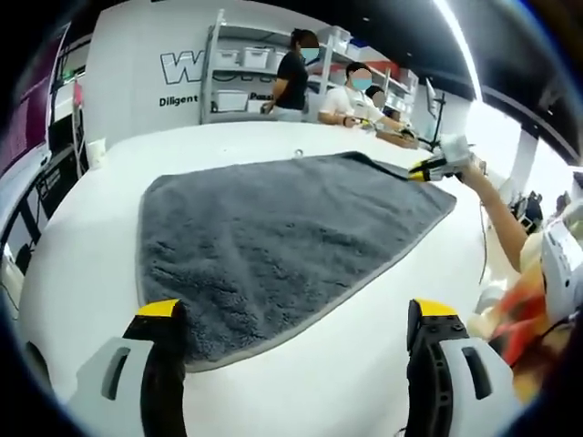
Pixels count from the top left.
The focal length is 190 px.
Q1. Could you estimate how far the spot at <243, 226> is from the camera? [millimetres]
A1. 215 millimetres

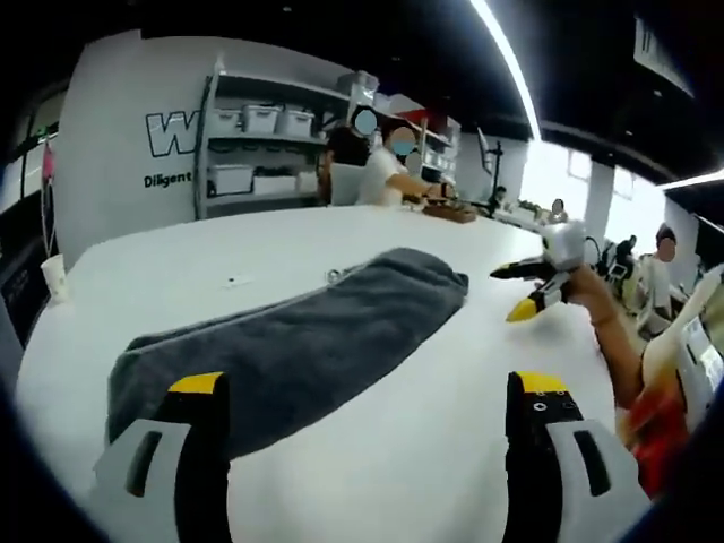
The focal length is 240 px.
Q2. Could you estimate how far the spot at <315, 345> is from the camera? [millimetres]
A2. 242 millimetres

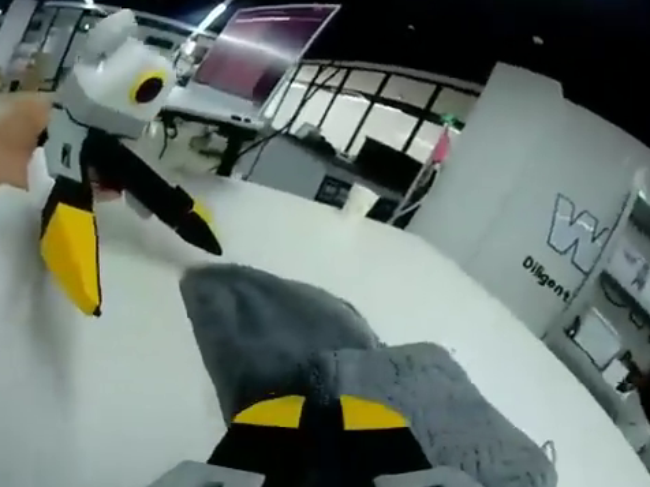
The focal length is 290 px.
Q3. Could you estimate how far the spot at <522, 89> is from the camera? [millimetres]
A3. 1991 millimetres

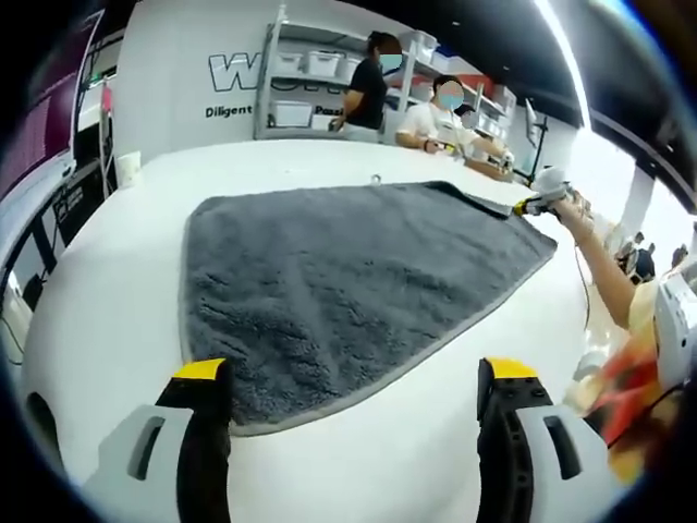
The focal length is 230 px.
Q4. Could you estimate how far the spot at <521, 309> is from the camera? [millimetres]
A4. 209 millimetres

